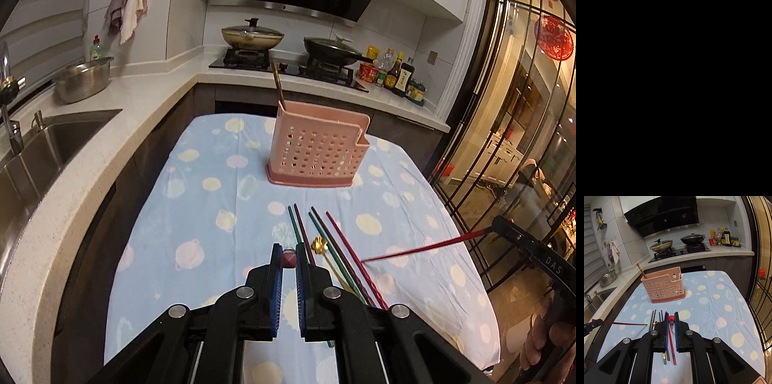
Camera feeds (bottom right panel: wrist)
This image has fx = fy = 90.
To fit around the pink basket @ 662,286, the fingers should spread 17.8 centimetres.
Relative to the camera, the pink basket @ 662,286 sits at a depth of 41.1 centimetres.
